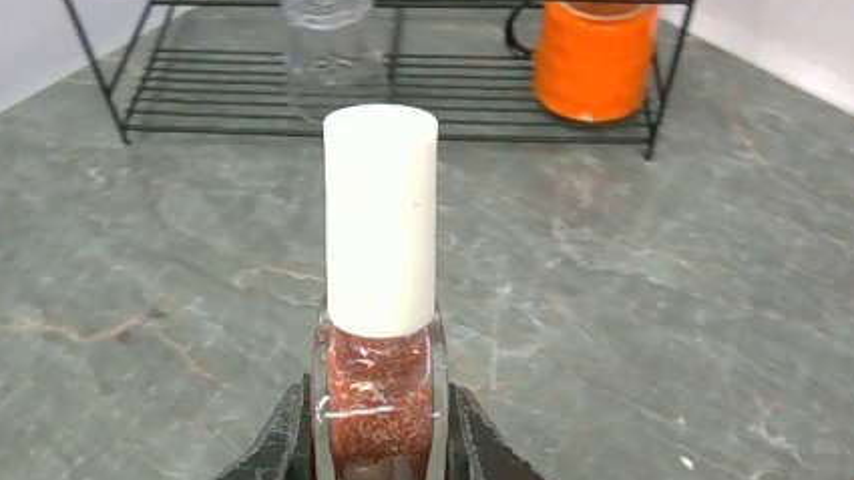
the white cap at <380, 147> width, estimated (centimetres): 1.5
the white cap at <380, 147> maximum length (centimetres): 3.2
nearer of the orange cup and the bottle at <380, 368>: bottle
distance camera to the white cap at <380, 147> (centimetres): 10.1
